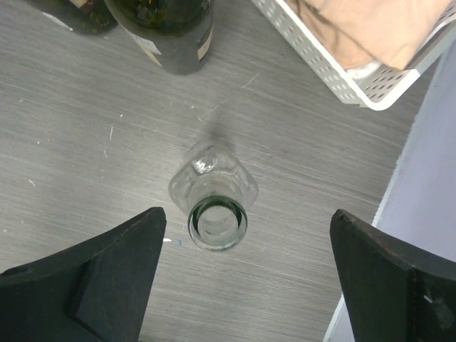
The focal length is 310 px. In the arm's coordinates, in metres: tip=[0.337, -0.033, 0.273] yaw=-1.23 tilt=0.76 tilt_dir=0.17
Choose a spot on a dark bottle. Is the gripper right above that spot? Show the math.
Dark bottle: at (84, 16)
Where the gripper would land: (243, 209)
Offset right in the image ~ -0.129 m
Offset up in the image ~ 0.151 m
Image right, in the arm's axes = (cos(yaw), sin(yaw)) = (cos(-1.23), sin(-1.23)) = (0.334, -0.942)
Image up, in the arm's axes = (-sin(yaw), cos(yaw)) = (0.942, 0.334)
Move = offset right * image right + offset up * image up = -0.129 * (0.334, -0.942) + 0.151 * (0.942, 0.334) = (0.099, 0.172) m
New position = tip + move = (0.337, -0.033) + (0.099, 0.172) = (0.436, 0.139) m
Length of the move = sqrt(0.099**2 + 0.172**2) = 0.198 m
Lined up (within 0.02 m)? 0.198 >= 0.02, so no
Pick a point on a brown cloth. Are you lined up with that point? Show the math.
Brown cloth: at (367, 30)
Where the gripper would land: (243, 209)
Offset right in the image ~ 0.157 m
Offset up in the image ~ 0.147 m
Image right, in the arm's axes = (cos(yaw), sin(yaw)) = (cos(-1.23), sin(-1.23)) = (0.334, -0.942)
Image up, in the arm's axes = (-sin(yaw), cos(yaw)) = (0.942, 0.334)
Move = offset right * image right + offset up * image up = 0.157 * (0.334, -0.942) + 0.147 * (0.942, 0.334) = (0.191, -0.099) m
New position = tip + move = (0.337, -0.033) + (0.191, -0.099) = (0.528, -0.132) m
Length of the move = sqrt(0.191**2 + (-0.099)**2) = 0.215 m
Lined up (within 0.02 m)? 0.215 >= 0.02, so no
